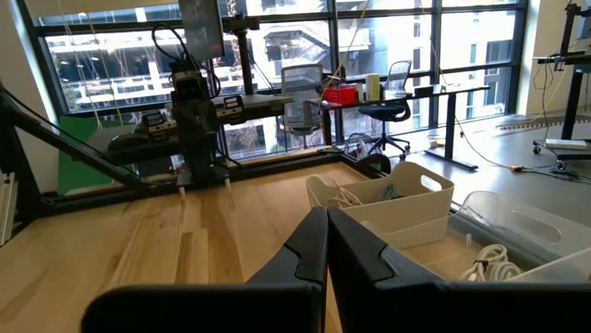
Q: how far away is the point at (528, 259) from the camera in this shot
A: 0.34 m
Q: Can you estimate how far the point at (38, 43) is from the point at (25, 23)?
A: 0.18 m
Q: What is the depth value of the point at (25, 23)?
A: 2.74 m
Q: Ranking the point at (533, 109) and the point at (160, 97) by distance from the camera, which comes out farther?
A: the point at (533, 109)
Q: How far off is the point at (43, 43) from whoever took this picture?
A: 2.86 m
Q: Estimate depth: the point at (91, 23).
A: 2.93 m
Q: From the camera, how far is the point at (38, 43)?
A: 2.83 m
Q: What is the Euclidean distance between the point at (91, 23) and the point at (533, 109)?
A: 5.86 m
